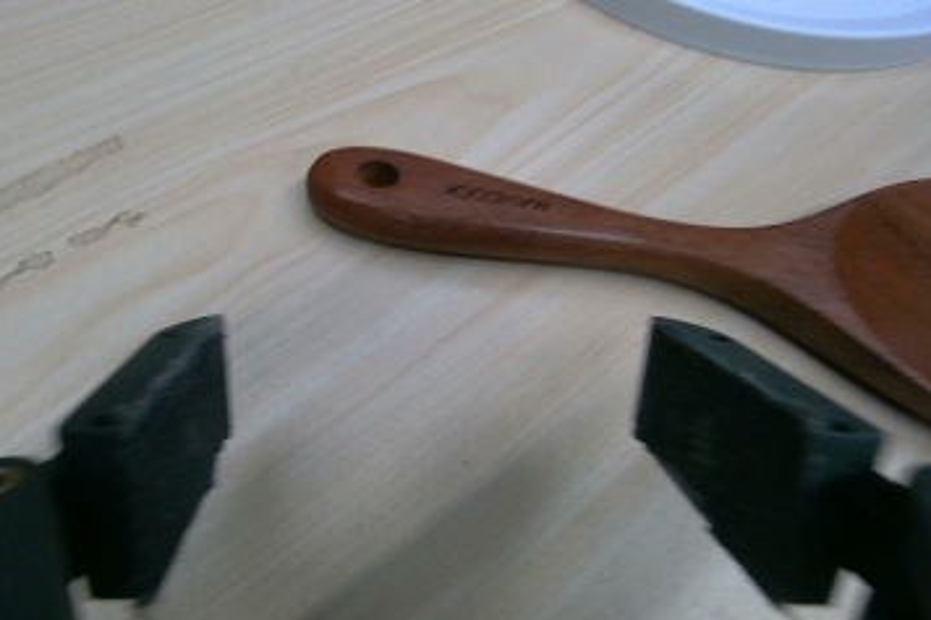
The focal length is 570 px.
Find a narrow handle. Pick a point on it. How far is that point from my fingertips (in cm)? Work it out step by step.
Where the fingertips would meet: pixel (433, 351), depth ≈ 11.4 cm
Narrow handle: pixel (414, 202), depth ≈ 13.2 cm
Forward = object depth - fingertip depth = 13.2 - 11.4 = 1.8 cm
Right of the fingertips ≈ -0.3 cm
Down from the fingertips ≈ -3.3 cm
Distance = √(forward² + right² + down²) = √(1.8² + (-0.3)² + (-3.3)²) = 3.8 cm
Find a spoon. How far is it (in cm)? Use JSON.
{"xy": [830, 275], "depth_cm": 13.4}
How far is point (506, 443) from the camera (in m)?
0.120
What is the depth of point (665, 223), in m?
0.136
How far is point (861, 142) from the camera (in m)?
0.171
